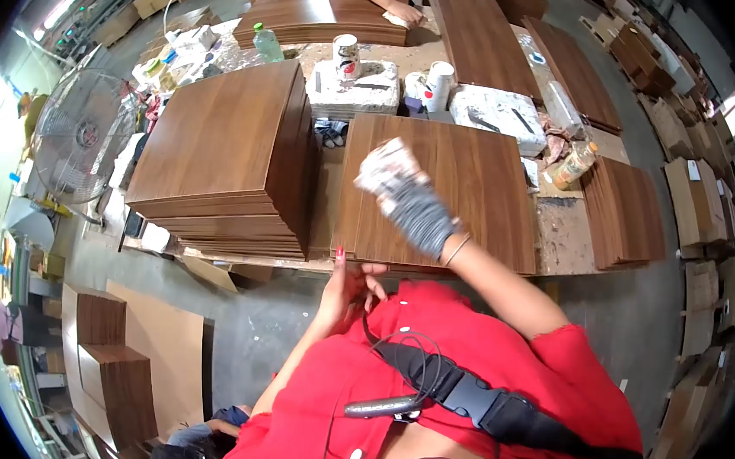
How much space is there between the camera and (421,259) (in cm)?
43.0

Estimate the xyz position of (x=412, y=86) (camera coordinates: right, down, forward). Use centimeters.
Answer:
(14.6, -46.1, 76.1)

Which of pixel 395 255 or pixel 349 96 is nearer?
pixel 395 255

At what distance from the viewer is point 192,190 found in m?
0.343

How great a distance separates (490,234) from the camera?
0.442 metres

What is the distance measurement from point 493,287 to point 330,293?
23.9 cm

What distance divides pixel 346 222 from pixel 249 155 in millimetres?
198

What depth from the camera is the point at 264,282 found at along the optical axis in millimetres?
1423

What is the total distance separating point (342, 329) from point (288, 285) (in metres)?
1.152

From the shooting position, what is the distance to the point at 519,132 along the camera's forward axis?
643 mm

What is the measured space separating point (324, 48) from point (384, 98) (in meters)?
0.456

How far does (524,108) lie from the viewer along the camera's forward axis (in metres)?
0.672

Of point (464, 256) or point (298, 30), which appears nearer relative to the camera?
point (464, 256)

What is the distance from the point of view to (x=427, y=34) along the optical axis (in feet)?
2.786

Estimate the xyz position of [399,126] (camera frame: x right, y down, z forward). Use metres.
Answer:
(0.068, -0.218, 0.530)

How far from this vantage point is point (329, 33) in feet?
2.789

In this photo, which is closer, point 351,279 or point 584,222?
point 351,279

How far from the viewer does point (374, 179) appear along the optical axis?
1.492 ft

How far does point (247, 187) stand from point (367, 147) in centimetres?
25.9

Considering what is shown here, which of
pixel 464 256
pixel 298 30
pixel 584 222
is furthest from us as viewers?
pixel 298 30

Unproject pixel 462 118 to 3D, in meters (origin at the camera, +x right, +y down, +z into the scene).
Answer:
(0.274, -0.319, 0.683)

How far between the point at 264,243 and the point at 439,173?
38.0 cm

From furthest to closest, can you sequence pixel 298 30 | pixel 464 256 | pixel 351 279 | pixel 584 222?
pixel 298 30
pixel 584 222
pixel 351 279
pixel 464 256
